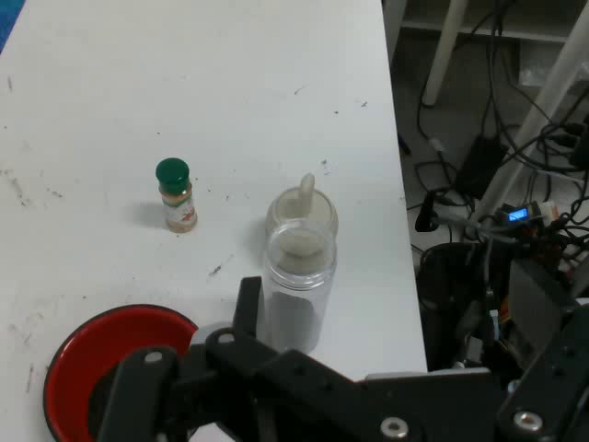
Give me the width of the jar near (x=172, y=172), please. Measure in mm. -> 32
